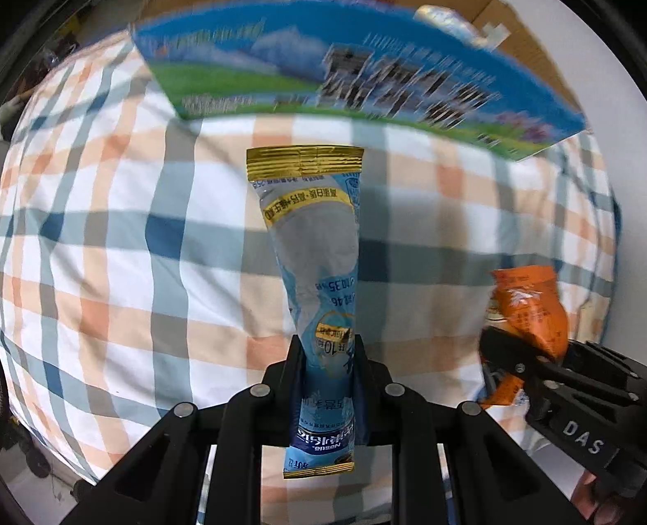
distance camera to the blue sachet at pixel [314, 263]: 0.08 m.
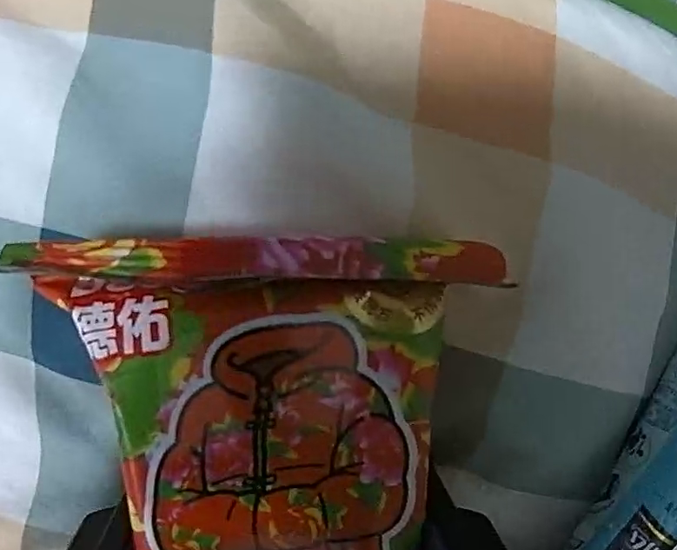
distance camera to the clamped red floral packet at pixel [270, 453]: 0.08 m.
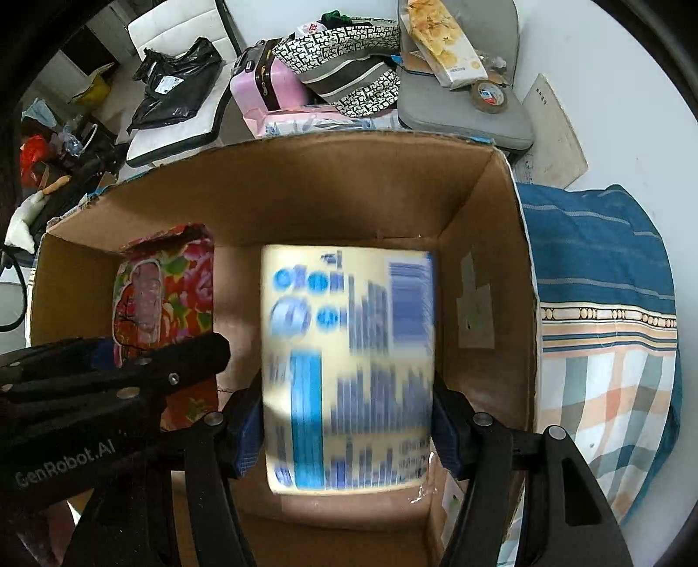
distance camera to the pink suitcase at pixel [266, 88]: 0.59 m.
